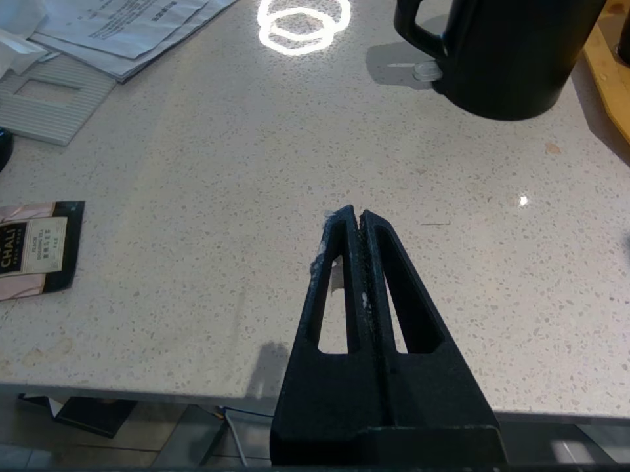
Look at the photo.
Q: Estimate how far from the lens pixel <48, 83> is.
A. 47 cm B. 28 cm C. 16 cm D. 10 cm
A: A. 47 cm
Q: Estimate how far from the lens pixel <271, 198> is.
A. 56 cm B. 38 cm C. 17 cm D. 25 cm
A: B. 38 cm
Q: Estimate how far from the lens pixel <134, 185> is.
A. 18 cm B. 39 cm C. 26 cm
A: B. 39 cm
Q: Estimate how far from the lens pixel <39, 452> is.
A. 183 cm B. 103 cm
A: B. 103 cm
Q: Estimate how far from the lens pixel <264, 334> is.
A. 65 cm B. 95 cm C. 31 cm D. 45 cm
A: C. 31 cm
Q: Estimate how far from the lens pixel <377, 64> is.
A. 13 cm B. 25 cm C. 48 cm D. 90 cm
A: C. 48 cm
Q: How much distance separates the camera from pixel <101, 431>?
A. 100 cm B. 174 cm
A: A. 100 cm
